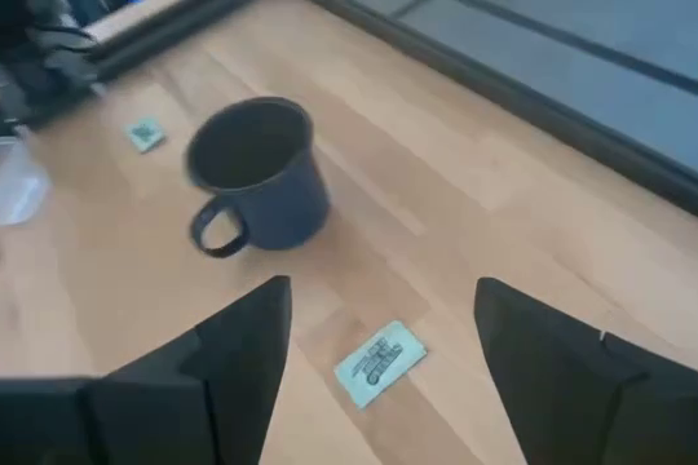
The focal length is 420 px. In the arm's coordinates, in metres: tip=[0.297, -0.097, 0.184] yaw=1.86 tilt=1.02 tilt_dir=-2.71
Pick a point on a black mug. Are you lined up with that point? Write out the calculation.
Black mug: pixel (251, 165)
Spot straight below the gripper: (427, 445)
Gap right in the picture ≈ -0.129 m
Gap up in the picture ≈ 0.224 m
Picture right, in the arm's axes = (cos(yaw), sin(yaw)) = (cos(1.86), sin(1.86)) = (-0.285, 0.958)
Picture up, in the arm's axes = (-sin(yaw), cos(yaw)) = (-0.958, -0.285)
Move = gap right × picture right + gap up × picture up = -0.129 × (-0.285, 0.958) + 0.224 × (-0.958, -0.285) = (-0.178, -0.187) m
Goal = tip + move = (0.297, -0.097) + (-0.178, -0.187) = (0.119, -0.284) m
Distance to move = √((-0.178)² + (-0.187)²) = 0.258 m
Lined up (within 0.02 m)? 0.258 ≥ 0.02, so no
